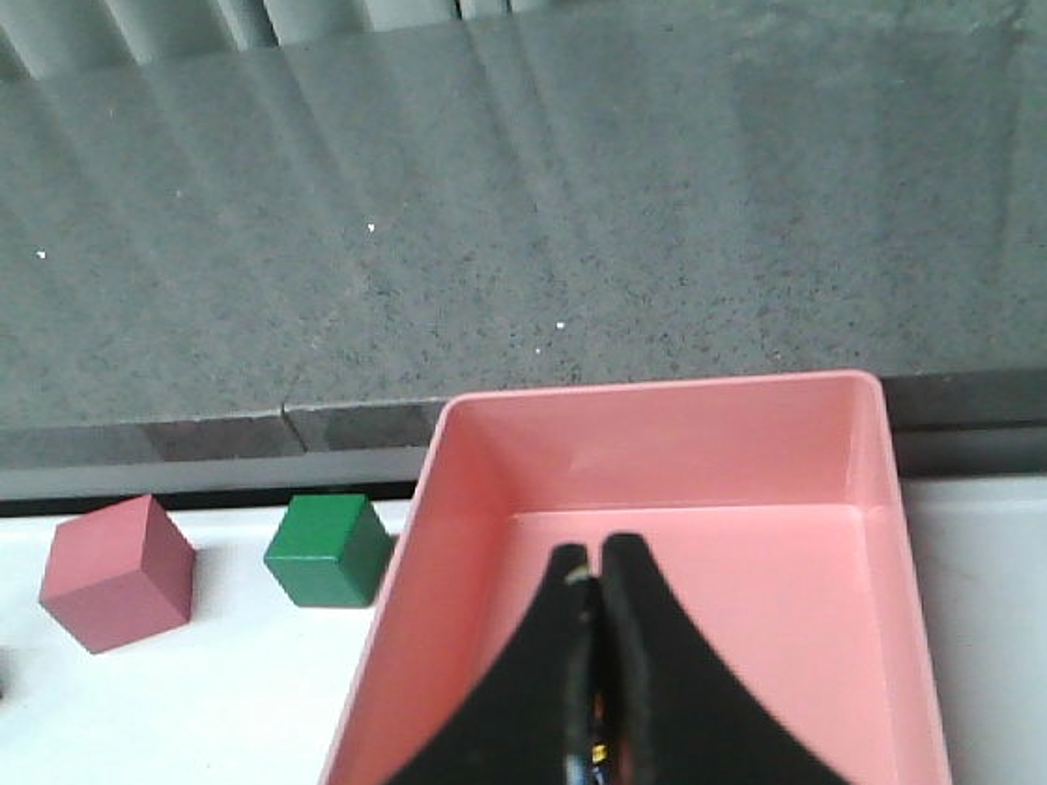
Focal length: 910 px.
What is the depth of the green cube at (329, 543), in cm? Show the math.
Real size ≈ 6.5 cm
Opposite edges: (329, 496), (329, 606)
Size in pixels = 606 - 496 = 110 px
Distance from the camera = focal length * real size / size in pixels = 910 * 6.5 / 110 = 53.8 cm
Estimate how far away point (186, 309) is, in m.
0.67
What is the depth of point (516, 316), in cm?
58.3
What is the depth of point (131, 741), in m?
0.52
